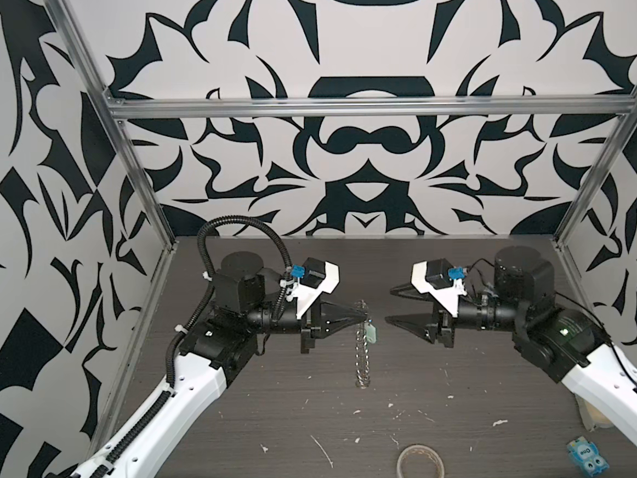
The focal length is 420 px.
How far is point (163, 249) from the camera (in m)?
1.264
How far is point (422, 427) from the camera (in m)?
0.886
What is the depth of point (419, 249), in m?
1.252
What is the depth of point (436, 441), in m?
0.869
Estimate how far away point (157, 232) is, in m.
1.212
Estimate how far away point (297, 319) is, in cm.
60.5
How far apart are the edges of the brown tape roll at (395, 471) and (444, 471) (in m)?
0.100
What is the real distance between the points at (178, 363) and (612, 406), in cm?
51.5
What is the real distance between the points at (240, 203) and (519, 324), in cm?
87.2
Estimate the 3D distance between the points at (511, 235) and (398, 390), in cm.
64.0
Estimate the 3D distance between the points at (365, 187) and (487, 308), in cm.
66.5
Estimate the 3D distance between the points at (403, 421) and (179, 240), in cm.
83.6
